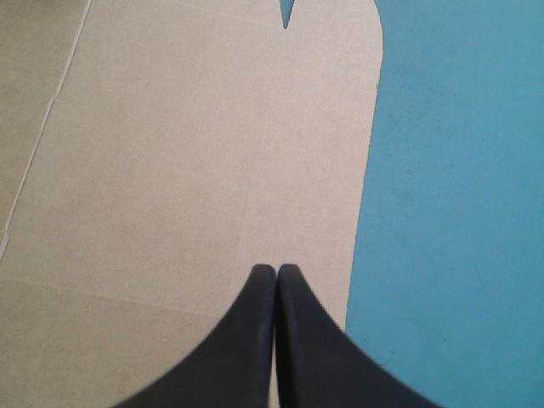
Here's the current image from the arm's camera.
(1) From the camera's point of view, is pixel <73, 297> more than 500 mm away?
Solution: No
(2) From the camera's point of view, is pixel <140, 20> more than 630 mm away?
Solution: No
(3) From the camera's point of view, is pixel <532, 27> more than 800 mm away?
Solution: No
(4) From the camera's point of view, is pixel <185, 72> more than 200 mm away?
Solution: Yes
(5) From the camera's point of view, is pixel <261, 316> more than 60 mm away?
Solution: Yes
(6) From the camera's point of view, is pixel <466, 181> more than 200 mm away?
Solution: Yes
